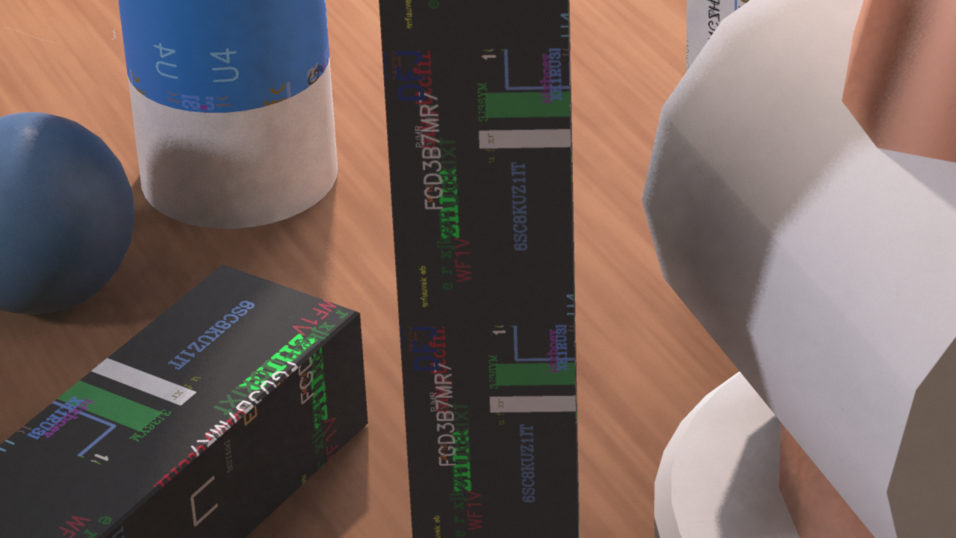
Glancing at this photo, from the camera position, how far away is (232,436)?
685 millimetres

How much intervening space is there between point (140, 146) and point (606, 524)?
8.16 inches

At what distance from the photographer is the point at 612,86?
0.88 metres

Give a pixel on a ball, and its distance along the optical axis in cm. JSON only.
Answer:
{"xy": [58, 213], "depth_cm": 75.5}

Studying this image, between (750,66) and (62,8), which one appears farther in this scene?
(62,8)

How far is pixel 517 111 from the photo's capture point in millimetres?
571

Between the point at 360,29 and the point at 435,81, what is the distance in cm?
35.6

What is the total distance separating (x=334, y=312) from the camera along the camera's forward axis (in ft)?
2.36

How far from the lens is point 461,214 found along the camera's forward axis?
0.59 meters

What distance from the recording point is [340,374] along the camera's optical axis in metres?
0.72

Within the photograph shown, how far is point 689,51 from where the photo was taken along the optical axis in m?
0.75

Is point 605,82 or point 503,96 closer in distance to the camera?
point 503,96

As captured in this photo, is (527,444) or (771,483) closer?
(527,444)

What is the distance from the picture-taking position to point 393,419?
2.441 ft

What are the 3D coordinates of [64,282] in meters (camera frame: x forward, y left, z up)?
(0.764, 0.114, -0.004)

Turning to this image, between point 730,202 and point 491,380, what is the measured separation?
66 mm

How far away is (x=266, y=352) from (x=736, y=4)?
155mm

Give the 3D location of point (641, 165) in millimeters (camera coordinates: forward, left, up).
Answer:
(844, -50, 31)
